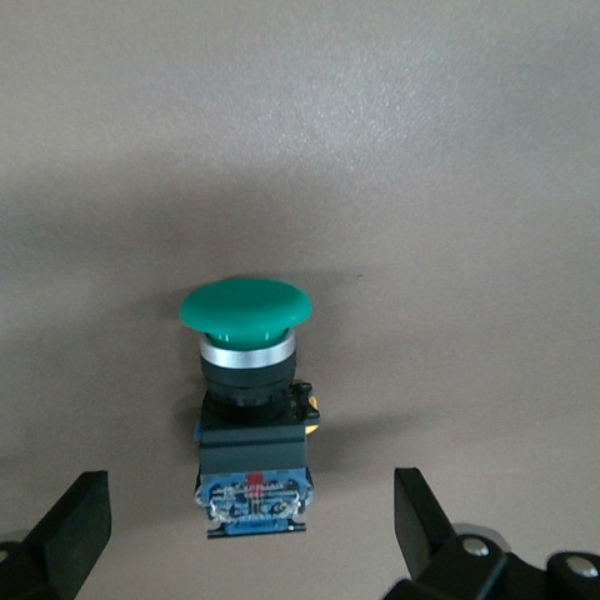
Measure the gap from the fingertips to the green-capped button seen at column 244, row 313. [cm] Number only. 6.1
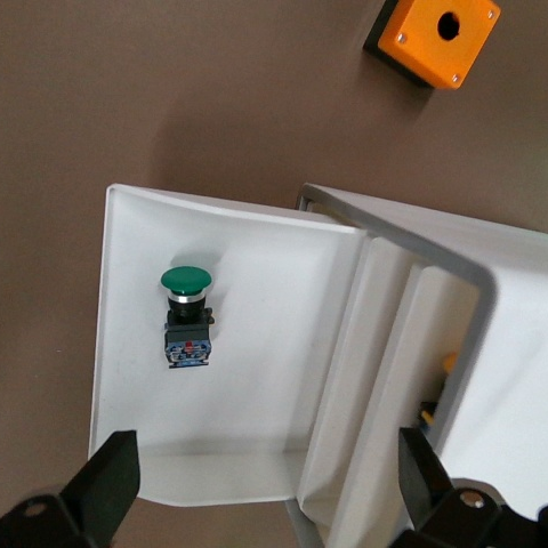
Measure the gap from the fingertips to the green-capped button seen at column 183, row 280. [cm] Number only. 20.9
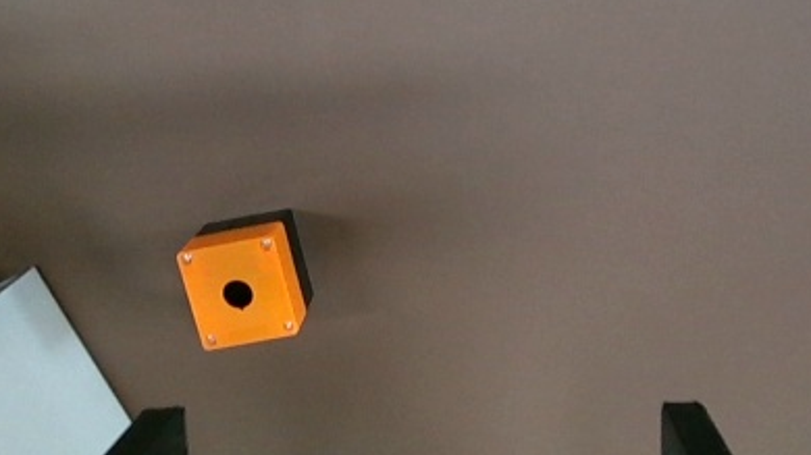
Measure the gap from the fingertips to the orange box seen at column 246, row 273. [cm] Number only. 44.1
